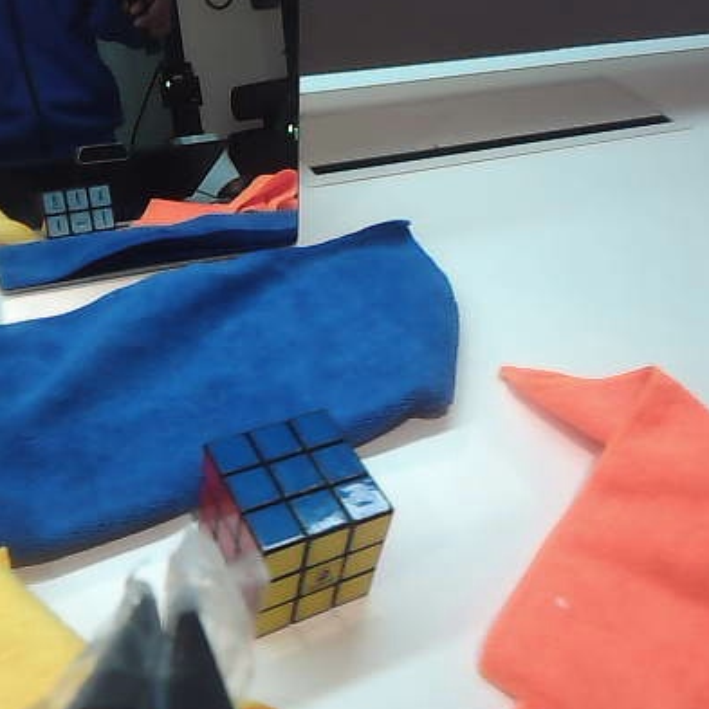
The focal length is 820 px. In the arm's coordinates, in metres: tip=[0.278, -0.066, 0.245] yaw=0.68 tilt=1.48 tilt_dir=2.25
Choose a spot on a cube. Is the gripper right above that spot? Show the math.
Cube: at (298, 516)
Spot straight below the gripper: below the picture
Gap right in the picture ≈ 0.034 m
Gap up in the picture ≈ 0.153 m
Picture right, in the arm's axes = (cos(yaw), sin(yaw)) = (cos(0.68), sin(0.68)) = (0.778, 0.629)
Picture up, in the arm's axes = (-sin(yaw), cos(yaw)) = (-0.629, 0.778)
Move = gap right × picture right + gap up × picture up = 0.034 × (0.778, 0.629) + 0.153 × (-0.629, 0.778) = (-0.070, 0.140) m
Goal = tip + move = (0.278, -0.066) + (-0.070, 0.140) = (0.208, 0.074) m
Distance to move = √((-0.070)² + 0.140²) = 0.157 m
Lined up (within 0.02 m)? 0.157 ≥ 0.02, so no
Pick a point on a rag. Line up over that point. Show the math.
Rag: at (193, 377)
Spot straight below the gripper: below the picture
Gap right in the picture ≈ -0.013 m
Gap up in the picture ≈ 0.279 m
Picture right, in the arm's axes = (cos(yaw), sin(yaw)) = (cos(0.68), sin(0.68)) = (0.778, 0.629)
Picture up, in the arm's axes = (-sin(yaw), cos(yaw)) = (-0.629, 0.778)
Move = gap right × picture right + gap up × picture up = -0.013 × (0.778, 0.629) + 0.279 × (-0.629, 0.778) = (-0.186, 0.209) m
Goal = tip + move = (0.278, -0.066) + (-0.186, 0.209) = (0.092, 0.143) m
Distance to move = √((-0.186)² + 0.209²) = 0.280 m
Lined up already (within 0.02 m)? 0.280 ≥ 0.02, so no
